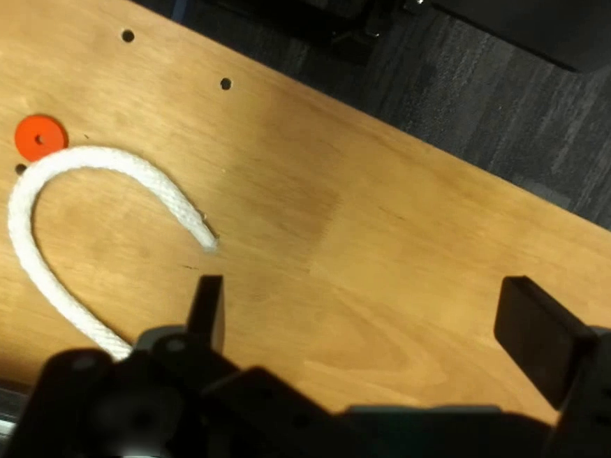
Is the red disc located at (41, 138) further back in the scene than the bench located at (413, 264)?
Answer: No
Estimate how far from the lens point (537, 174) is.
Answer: Approximately 128.7 centimeters
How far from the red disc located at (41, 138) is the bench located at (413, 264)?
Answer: Approximately 32.5 centimeters
